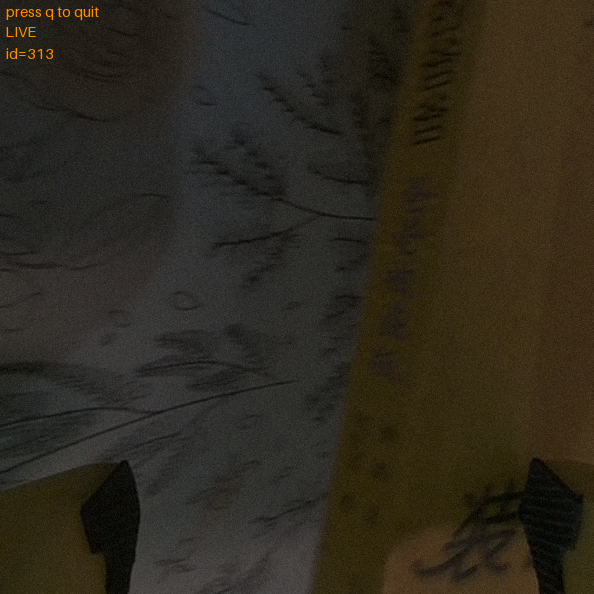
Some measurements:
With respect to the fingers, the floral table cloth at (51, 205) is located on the left.
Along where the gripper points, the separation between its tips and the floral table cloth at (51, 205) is 1.5 cm.
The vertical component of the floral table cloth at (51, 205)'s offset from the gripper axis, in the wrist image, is 4.1 cm up.
